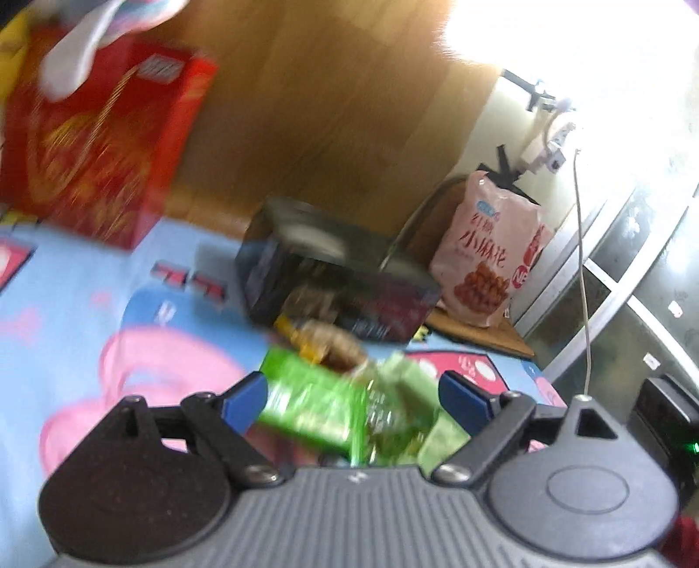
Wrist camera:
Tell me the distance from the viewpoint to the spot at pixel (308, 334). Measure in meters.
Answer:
Close to 0.258 meters.
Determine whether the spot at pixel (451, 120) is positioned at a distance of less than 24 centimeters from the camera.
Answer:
No.
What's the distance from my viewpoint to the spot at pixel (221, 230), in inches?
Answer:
The camera is 14.8 inches from the spot at pixel (221, 230).
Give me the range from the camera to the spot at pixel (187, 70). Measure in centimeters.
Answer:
18.4 centimeters, roughly.
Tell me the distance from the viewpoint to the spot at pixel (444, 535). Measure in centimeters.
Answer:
Close to 4.2 centimeters.
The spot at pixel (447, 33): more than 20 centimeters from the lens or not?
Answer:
Yes.
